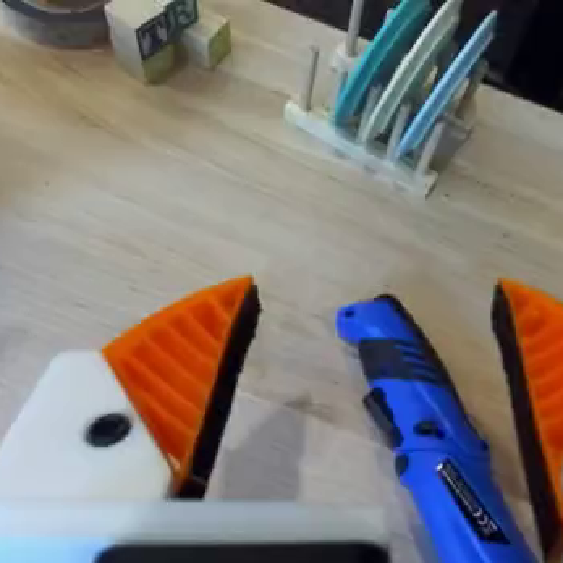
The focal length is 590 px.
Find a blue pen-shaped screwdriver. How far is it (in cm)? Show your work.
Location: (431, 439)
Edges: (395, 465), (475, 430)
Size in the image = √((475 − 395)² + (465 − 430)²) = 87 px
Actual size ≈ 5.0 cm
Depth = focal length × actual size / size in the image = 590 × 5.0 / 87 = 33.9 cm
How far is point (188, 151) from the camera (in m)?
0.439
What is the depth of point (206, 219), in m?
0.416
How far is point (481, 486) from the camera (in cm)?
32.1
